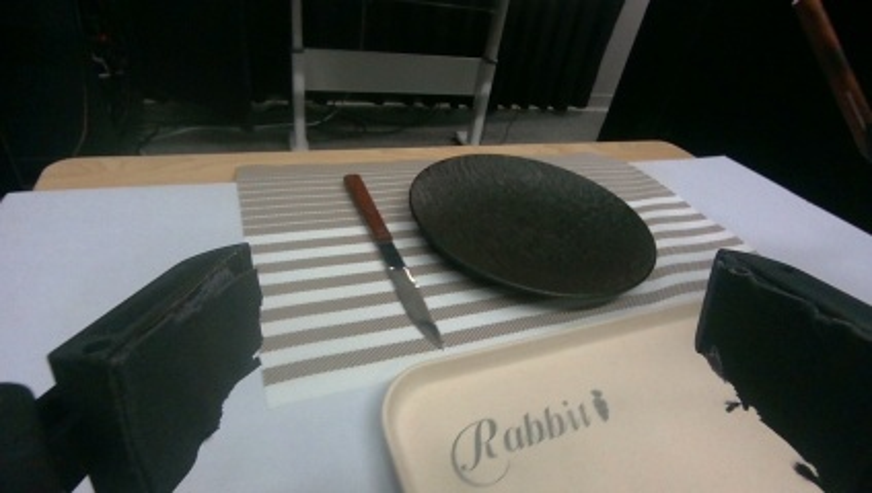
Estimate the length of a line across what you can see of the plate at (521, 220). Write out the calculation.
Real span ≈ 20.3 cm
Edges: (410, 189), (654, 262)
Apparent span = sqrt((654 - 410)^2 + (262 - 189)^2) = 255 px
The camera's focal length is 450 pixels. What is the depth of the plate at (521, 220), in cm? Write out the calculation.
Depth = focal length * real span / apparent span = 450 * 20.3 / 255 = 35.8 cm
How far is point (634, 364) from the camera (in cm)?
28.3
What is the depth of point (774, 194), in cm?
55.5
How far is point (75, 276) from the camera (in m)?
0.276
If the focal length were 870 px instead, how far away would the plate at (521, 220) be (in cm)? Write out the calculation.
Depth = focal length * real span / apparent span = 870 * 20.3 / 255 = 69.3 cm
